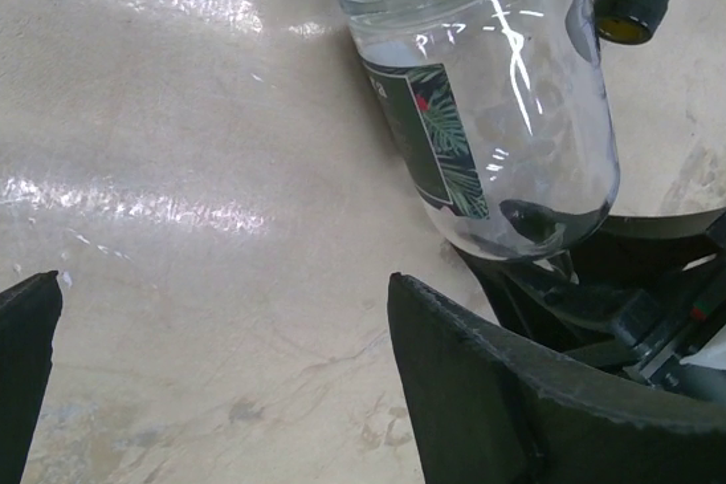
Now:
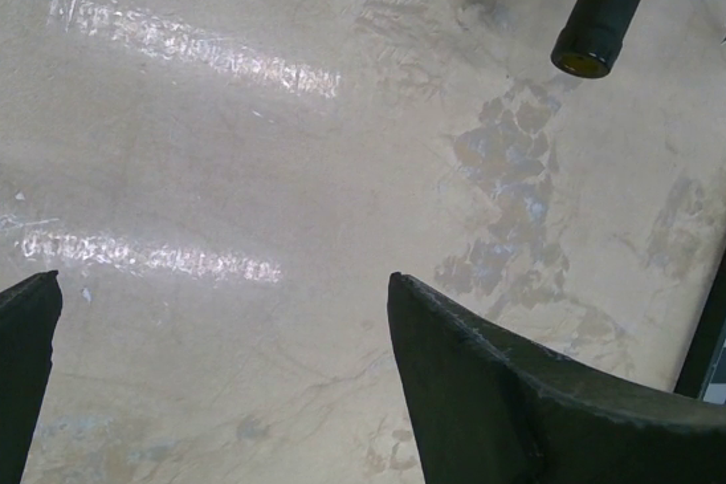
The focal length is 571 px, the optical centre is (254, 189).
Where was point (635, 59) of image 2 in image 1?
[664, 20]
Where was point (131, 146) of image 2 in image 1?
[115, 115]
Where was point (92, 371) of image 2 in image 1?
[74, 359]
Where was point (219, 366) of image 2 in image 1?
[211, 350]
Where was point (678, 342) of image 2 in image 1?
hidden
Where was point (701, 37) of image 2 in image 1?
out of view
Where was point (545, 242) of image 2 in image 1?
hidden
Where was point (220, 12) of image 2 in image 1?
out of view
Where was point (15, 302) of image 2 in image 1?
on the gripper
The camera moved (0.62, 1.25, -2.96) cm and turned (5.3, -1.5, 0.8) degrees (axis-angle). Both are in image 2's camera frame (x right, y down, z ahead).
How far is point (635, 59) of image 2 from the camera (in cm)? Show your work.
In image 1: (664, 20)
Lens distortion: small
Without the rotation = (664, 20) rotated by (-5.3, 1.5, -0.8) degrees = (675, 68)
Parallax in x = 675 - 635 = 40 px
Pixels from centre = 675 - 254 = 421 px
Depth = (focal length * move right - pixels from centre * move ahead) / parallax = (571 * 0.62 - 421 * (-2.96)) / 40 = (354.02 - (-1246.16)) / 40 = 1600.18 / 40 = 40.0 cm
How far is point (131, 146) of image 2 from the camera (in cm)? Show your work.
In image 1: (115, 115)
Lens distortion: small
Without the rotation = (115, 115) rotated by (-5.3, 1.5, -0.8) degrees = (131, 170)
Parallax in y = 170 - 146 = 24 px
Pixels from centre = 170 - 189 = -19 px
Depth = (focal length * move down - pixels from centre * move ahead) / parallax = (571 * 1.25 - (-19) * (-2.96)) / 24 = (713.75 - 56.24) / 24 = 657.51 / 24 = 27.4 cm
